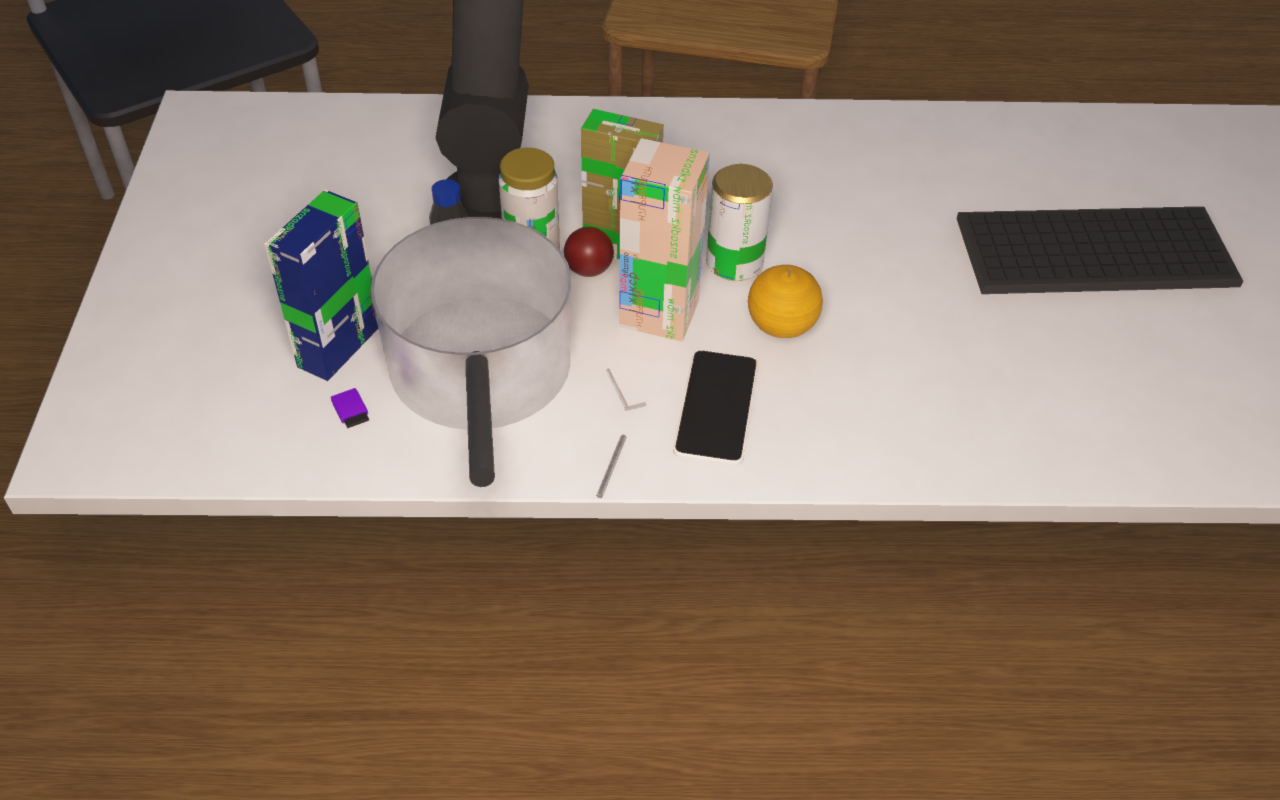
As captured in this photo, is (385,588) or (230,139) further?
(385,588)

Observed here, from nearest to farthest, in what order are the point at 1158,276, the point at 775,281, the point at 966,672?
the point at 775,281 < the point at 1158,276 < the point at 966,672

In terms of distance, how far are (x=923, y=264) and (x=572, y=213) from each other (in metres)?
0.417

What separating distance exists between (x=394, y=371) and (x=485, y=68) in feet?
1.082

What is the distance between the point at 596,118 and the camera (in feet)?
4.555

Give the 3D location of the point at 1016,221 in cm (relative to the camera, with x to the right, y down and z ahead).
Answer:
(44.4, -21.0, 153.1)

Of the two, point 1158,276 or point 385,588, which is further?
point 385,588

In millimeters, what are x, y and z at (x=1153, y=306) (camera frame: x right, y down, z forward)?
(579, -105, 1465)

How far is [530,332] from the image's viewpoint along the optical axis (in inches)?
55.68

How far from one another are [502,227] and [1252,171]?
954mm

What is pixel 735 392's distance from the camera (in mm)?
1357

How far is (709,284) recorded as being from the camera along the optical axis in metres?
1.475

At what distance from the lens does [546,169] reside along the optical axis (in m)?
1.363

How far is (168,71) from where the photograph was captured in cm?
237.3

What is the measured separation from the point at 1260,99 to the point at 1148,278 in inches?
79.32

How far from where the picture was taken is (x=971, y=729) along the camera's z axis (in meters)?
2.040

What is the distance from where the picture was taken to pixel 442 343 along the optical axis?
4.596ft

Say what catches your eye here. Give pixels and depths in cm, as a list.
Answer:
- pot [471,310]: 143.5 cm
- keyboard [1096,250]: 150.0 cm
